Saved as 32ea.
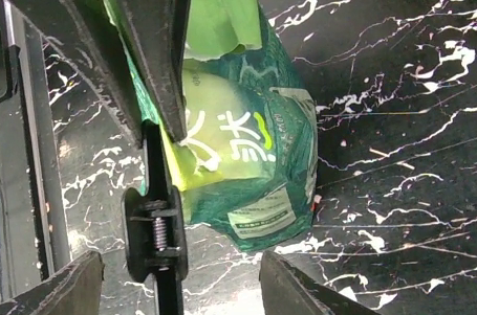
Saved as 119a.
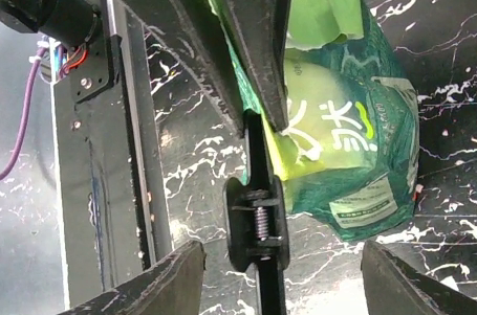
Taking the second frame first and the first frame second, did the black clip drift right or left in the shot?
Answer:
left
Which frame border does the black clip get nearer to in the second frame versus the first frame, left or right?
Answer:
right
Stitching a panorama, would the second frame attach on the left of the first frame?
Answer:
yes
